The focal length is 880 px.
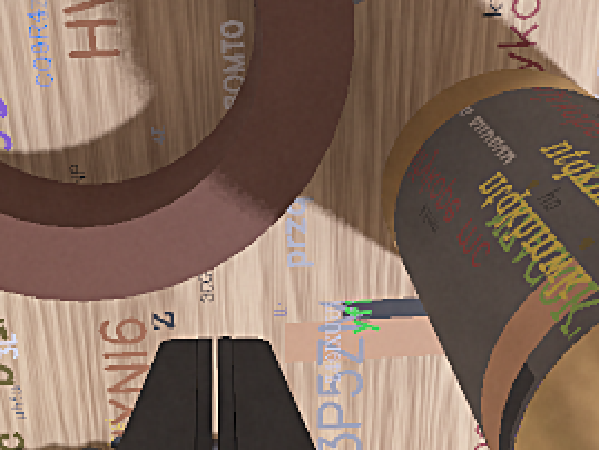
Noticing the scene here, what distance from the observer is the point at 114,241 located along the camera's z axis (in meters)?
0.184

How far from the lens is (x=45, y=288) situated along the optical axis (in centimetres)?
18.6

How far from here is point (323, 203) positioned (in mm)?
212

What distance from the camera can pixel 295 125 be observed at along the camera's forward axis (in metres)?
0.177

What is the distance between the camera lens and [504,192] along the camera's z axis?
6.12 inches

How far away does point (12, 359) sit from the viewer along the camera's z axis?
22.1cm

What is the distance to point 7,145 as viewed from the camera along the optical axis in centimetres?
19.7
